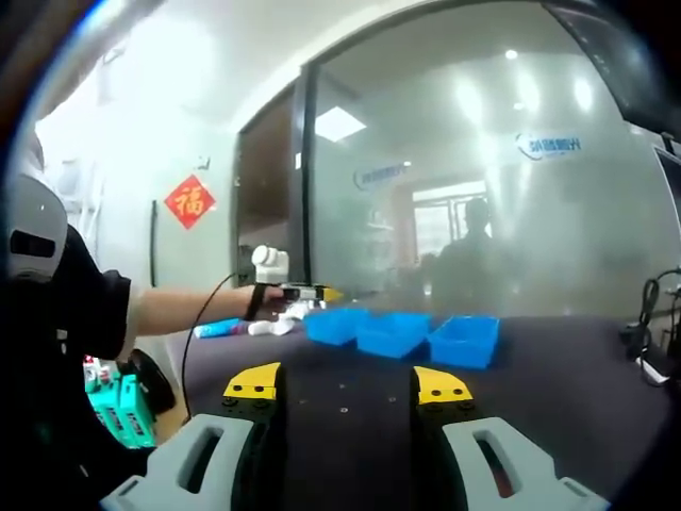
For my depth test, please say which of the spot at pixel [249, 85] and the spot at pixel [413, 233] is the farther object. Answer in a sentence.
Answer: Between the spot at pixel [249, 85] and the spot at pixel [413, 233], the more distant from the lens is the spot at pixel [249, 85].
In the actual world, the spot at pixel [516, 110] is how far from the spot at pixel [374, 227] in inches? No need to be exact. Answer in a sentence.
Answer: The distance separating the spot at pixel [516, 110] and the spot at pixel [374, 227] is roughly 28 in.
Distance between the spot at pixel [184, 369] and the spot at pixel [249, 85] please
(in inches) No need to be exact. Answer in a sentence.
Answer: The distance from the spot at pixel [184, 369] to the spot at pixel [249, 85] is 86 in.
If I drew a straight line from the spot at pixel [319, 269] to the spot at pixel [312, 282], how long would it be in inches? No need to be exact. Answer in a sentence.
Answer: The real-world distance between the spot at pixel [319, 269] and the spot at pixel [312, 282] is approximately 3 in.
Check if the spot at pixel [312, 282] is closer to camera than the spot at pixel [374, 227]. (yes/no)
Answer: no
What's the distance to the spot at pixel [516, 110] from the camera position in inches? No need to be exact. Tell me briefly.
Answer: The depth of the spot at pixel [516, 110] is 18 in.
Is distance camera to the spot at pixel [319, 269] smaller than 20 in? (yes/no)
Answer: no
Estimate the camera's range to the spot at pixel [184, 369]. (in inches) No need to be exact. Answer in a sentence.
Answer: The z-distance from the camera to the spot at pixel [184, 369] is 12 in.
